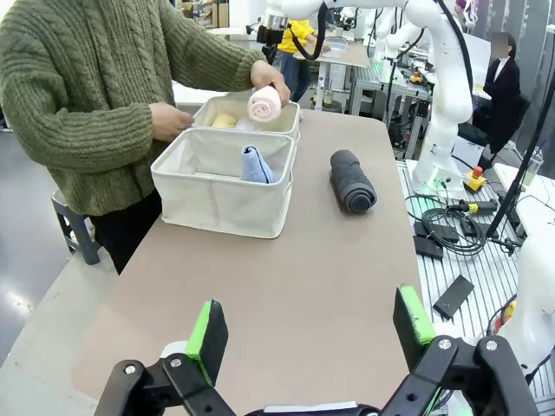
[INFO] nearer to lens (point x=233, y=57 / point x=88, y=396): Point x=88, y=396.
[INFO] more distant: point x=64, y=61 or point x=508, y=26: Point x=508, y=26.
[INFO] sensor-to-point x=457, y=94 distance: 83.7 cm.
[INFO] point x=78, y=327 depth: 131.8 cm.
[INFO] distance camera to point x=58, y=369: 111.9 cm.
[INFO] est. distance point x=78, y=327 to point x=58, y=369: 26.4 cm.
